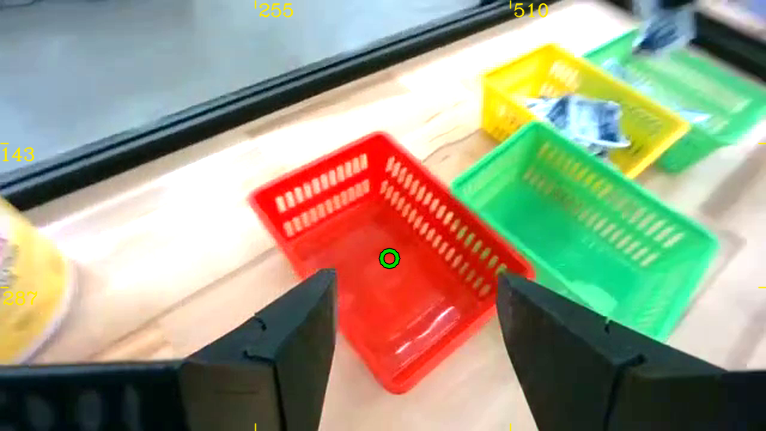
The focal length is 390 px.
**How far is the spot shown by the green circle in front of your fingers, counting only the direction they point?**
8 inches

